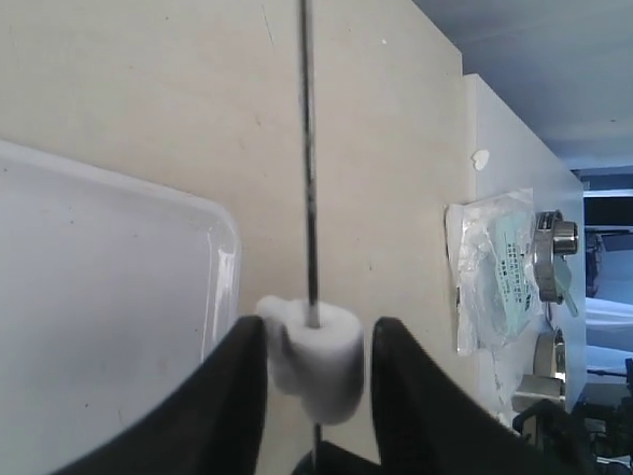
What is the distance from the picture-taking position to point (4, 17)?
8.90 inches

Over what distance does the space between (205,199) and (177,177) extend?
2.1 centimetres

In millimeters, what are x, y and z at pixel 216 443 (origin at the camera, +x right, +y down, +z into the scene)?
(-13, 27, 71)

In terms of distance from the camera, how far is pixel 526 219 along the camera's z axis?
880 millimetres

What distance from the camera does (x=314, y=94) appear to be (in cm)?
44.2

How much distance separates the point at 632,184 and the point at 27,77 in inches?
241.22

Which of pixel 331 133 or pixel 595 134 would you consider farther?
pixel 595 134

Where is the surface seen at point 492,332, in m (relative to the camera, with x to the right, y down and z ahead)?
(0.253, 0.136, 0.774)

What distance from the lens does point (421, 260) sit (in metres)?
0.630

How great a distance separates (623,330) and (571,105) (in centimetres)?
274.2

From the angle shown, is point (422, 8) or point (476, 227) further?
point (422, 8)

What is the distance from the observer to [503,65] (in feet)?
3.498

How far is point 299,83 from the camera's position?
16.65 inches

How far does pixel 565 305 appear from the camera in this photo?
1.336 metres

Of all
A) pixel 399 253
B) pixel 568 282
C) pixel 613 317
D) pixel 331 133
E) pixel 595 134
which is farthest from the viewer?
pixel 613 317

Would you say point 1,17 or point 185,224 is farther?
point 185,224

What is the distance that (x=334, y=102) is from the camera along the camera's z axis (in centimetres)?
46.9

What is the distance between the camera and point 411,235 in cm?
60.8

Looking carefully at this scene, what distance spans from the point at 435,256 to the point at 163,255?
449 mm

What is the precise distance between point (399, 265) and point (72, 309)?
1.276 ft

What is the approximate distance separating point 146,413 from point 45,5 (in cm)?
20.4

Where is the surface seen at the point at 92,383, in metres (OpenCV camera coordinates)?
(-0.105, 0.068, 0.254)

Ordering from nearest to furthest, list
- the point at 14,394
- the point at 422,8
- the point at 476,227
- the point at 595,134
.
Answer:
1. the point at 14,394
2. the point at 476,227
3. the point at 422,8
4. the point at 595,134
